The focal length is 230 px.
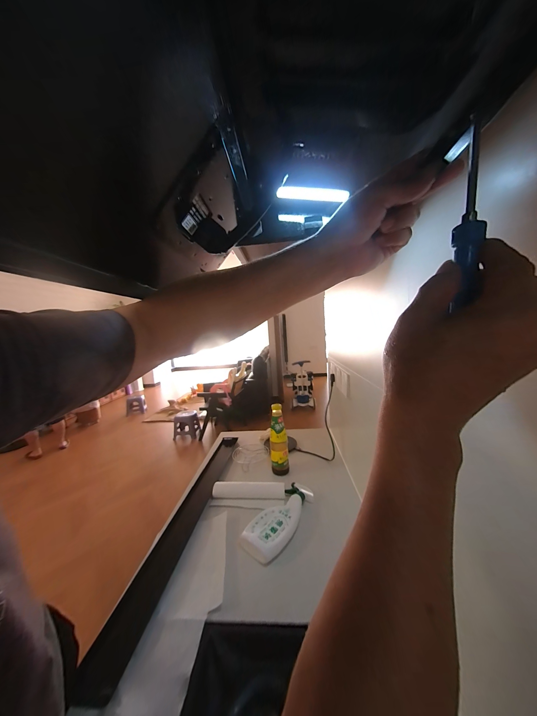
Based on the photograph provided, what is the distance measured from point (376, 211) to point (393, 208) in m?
0.027

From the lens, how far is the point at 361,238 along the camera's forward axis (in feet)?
0.797

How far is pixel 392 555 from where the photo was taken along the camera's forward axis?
0.129 meters

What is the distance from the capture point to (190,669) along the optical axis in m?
0.356

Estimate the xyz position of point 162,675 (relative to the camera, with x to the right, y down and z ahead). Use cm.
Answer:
(-16.1, 48.5, 35.3)

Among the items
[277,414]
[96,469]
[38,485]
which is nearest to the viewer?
[277,414]

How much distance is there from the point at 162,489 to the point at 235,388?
4.016 ft

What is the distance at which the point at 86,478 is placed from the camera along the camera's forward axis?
73.59 inches

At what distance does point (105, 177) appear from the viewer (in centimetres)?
29.3

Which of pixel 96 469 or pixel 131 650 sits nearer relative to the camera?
pixel 131 650

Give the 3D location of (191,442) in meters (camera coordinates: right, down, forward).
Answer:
(-0.853, 0.931, 2.545)

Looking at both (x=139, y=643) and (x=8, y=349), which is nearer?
(x=8, y=349)

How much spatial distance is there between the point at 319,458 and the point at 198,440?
1919mm

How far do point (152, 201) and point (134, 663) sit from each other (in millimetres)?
717

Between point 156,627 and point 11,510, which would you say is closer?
point 156,627

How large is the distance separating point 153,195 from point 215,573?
723 millimetres

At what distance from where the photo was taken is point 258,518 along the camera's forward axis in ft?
2.050

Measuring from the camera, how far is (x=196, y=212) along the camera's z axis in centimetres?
25.8

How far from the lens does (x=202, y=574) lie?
0.501 m

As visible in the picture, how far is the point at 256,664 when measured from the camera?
1.091ft

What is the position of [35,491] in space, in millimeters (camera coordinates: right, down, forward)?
(-1701, 975, 1685)

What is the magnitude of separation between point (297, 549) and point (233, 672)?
261mm

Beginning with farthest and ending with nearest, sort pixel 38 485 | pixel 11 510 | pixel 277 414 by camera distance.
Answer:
pixel 38 485 > pixel 11 510 > pixel 277 414
